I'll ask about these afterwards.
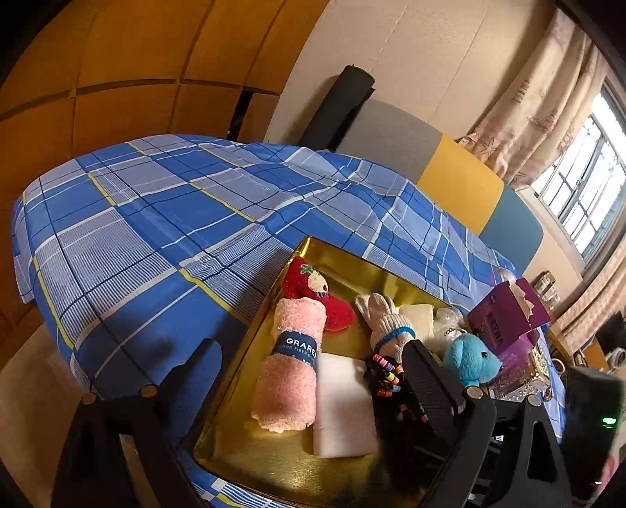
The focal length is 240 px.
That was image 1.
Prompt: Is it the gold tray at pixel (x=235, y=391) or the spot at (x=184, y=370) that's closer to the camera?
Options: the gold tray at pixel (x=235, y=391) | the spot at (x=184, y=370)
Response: the spot at (x=184, y=370)

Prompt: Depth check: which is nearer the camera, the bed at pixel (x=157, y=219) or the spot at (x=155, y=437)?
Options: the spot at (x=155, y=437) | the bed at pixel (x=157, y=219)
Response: the spot at (x=155, y=437)

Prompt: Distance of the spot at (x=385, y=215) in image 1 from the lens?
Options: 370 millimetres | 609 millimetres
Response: 609 millimetres

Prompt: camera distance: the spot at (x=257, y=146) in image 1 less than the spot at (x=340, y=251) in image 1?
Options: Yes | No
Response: No

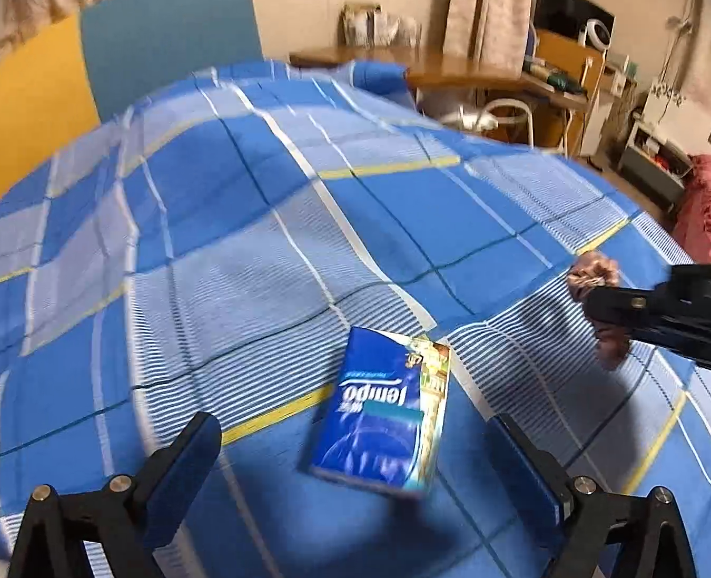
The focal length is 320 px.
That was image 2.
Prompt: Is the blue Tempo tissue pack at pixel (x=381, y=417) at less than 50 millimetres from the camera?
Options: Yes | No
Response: No

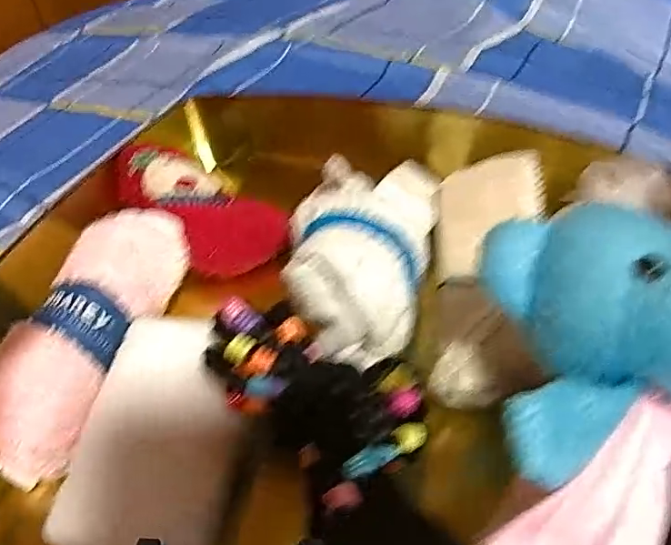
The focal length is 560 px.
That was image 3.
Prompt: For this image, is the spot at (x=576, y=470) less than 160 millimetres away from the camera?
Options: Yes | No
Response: Yes

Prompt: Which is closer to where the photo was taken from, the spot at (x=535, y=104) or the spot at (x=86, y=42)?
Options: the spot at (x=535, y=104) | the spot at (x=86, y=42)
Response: the spot at (x=535, y=104)

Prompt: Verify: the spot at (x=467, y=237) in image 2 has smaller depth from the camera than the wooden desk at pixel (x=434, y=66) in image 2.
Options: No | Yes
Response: Yes

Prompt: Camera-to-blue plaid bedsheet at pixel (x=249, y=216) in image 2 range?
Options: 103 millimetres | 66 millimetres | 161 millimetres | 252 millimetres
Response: 252 millimetres

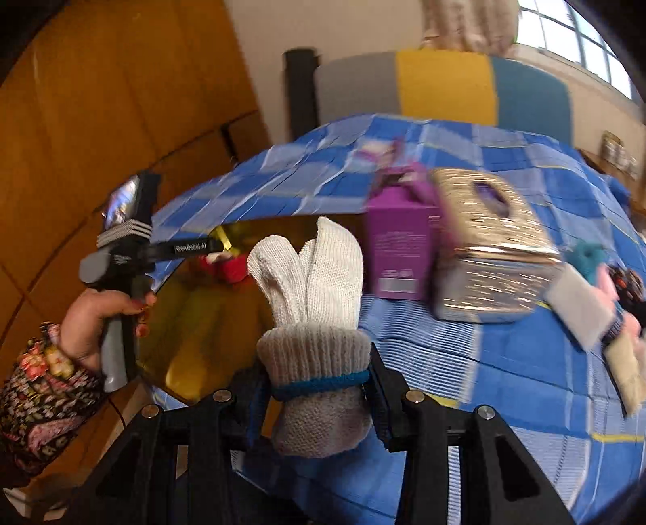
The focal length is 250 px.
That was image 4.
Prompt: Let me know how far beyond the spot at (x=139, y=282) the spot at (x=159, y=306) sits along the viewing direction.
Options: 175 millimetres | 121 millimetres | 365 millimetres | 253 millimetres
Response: 121 millimetres

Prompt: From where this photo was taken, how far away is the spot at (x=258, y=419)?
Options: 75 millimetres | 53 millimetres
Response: 75 millimetres

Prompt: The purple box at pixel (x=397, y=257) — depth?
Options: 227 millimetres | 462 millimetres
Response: 227 millimetres

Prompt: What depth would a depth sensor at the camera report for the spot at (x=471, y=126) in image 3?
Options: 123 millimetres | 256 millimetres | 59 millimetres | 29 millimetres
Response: 256 millimetres

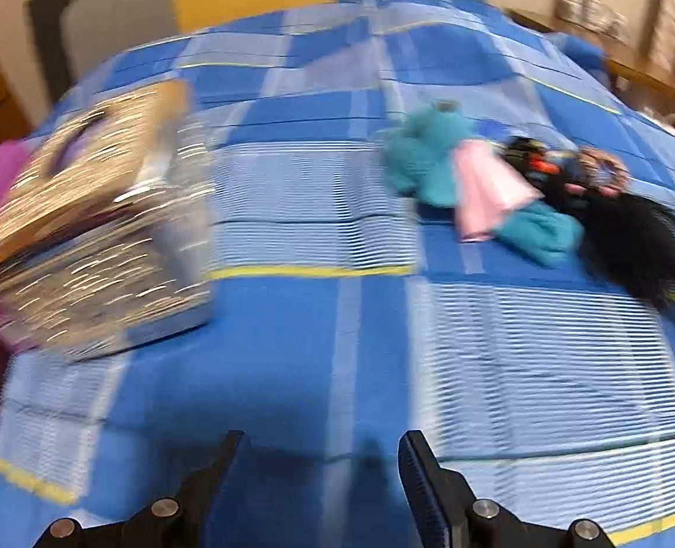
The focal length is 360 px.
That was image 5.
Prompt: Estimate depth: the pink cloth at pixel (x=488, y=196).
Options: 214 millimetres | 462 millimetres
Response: 214 millimetres

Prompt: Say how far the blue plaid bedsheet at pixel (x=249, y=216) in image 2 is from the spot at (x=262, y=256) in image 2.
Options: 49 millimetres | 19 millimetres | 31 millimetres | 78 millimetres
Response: 49 millimetres

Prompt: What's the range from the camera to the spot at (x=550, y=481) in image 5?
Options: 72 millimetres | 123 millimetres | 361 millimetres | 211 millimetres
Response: 123 millimetres

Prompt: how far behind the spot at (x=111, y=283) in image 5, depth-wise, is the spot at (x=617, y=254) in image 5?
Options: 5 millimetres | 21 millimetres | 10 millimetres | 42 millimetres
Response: 42 millimetres

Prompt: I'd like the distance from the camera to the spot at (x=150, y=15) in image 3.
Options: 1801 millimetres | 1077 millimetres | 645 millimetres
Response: 645 millimetres

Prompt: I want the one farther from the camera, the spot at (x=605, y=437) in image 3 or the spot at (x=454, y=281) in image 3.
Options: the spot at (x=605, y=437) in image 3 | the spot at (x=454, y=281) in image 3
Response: the spot at (x=454, y=281) in image 3

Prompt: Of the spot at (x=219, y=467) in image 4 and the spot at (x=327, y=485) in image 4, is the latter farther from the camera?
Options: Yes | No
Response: Yes

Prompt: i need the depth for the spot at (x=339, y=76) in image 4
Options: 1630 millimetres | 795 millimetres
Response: 795 millimetres

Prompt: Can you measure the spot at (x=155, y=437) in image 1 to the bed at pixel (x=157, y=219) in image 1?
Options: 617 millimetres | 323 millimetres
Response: 323 millimetres

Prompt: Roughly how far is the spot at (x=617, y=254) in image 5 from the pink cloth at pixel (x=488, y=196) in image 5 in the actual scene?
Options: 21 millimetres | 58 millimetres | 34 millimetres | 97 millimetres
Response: 97 millimetres

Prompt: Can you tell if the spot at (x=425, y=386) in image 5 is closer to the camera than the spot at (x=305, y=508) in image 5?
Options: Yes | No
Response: No

